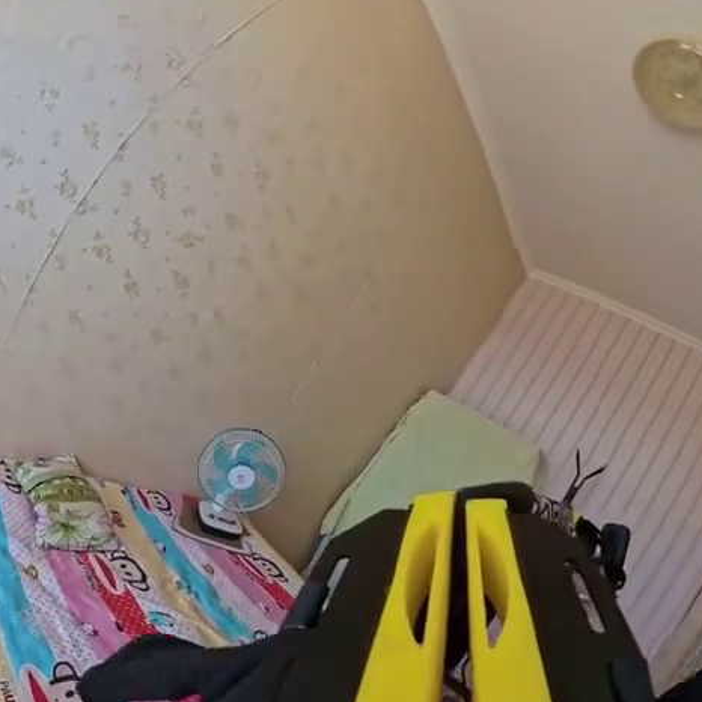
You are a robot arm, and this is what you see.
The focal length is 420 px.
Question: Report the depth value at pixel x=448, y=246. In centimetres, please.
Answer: approximately 242.7 cm

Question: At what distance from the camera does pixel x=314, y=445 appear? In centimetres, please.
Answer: approximately 223.3 cm

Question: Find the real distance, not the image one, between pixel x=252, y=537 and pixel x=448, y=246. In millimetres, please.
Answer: approximately 1828 mm

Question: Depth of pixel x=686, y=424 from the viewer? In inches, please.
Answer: approximately 81.6 in

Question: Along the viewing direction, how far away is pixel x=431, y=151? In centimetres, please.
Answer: approximately 210.6 cm

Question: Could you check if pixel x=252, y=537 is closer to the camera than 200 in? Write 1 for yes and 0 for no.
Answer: 1

